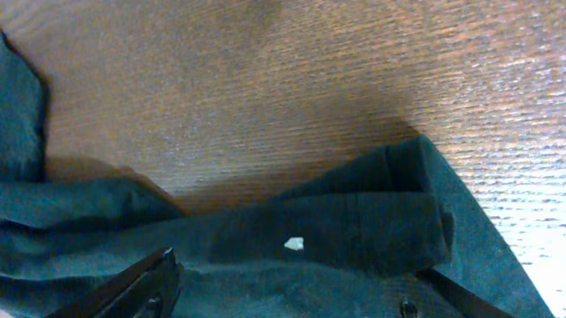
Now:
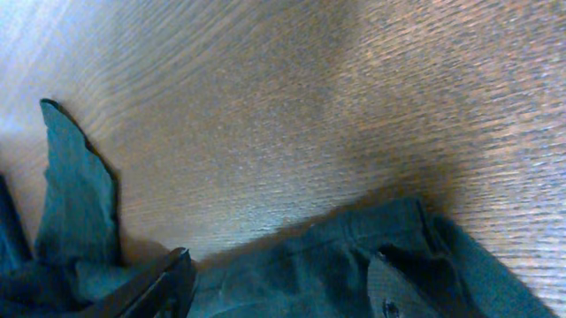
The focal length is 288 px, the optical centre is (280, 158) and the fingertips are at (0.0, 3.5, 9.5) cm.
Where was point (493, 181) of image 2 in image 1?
[441, 80]
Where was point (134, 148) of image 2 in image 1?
[77, 50]
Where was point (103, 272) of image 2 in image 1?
[14, 190]
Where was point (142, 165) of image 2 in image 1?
[86, 70]
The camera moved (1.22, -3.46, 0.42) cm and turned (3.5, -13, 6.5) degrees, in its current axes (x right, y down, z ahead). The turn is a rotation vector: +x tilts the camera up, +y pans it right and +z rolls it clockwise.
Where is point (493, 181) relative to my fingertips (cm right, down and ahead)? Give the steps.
Same point in image 1: (441, 80)
Lens distortion: small
Corrected for the turn = (441, 80) rotated by (-3.5, 13, -6.5) degrees = (525, 63)
Disparity in y = 63 - 181 = -118 px
Pixels from centre = 63 - 158 = -95 px
Depth = (focal length * move down - pixels from centre * move ahead) / disparity = (288 * (-3.46) - (-95) * 0.42) / (-118) = (-996.48 - (-39.9)) / (-118) = -956.58 / (-118) = 8.1 cm
Right of the camera = (x - centre x) * depth / focal length = (493 - 280) * 8.1 / 288 = 6.0 cm
Down from the camera = (y - centre y) * depth / focal length = (181 - 158) * 8.1 / 288 = 0.6 cm
From the fingertips = (right, down, depth) - fingertips = (6.0, 0.6, 8.1) - (0.0, 3.5, 9.5) = (6.0, -2.9, -1.4) cm
Would the fingertips close on that exact spot? no
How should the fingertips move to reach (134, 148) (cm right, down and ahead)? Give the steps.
Same point in image 1: (77, 50)
Lens distortion: small
Corrected for the turn = (77, 50) rotated by (-3.5, 13, -6.5) degrees = (157, 98)
Disparity in y = 98 - 148 = -50 px
Pixels from centre = 98 - 158 = -60 px
Depth = (focal length * move down - pixels from centre * move ahead) / disparity = (288 * (-3.46) - (-60) * 0.42) / (-50) = (-996.48 - (-25.2)) / (-50) = -971.28 / (-50) = 19.4 cm
Right of the camera = (x - centre x) * depth / focal length = (134 - 280) * 19.4 / 288 = -9.8 cm
Down from the camera = (y - centre y) * depth / focal length = (148 - 158) * 19.4 / 288 = -0.7 cm
From the fingertips = (right, down, depth) - fingertips = (-9.8, -0.7, 19.4) - (0.0, 3.5, 9.5) = (-9.8, -4.2, 9.9) cm
Would the fingertips close on that exact spot? no
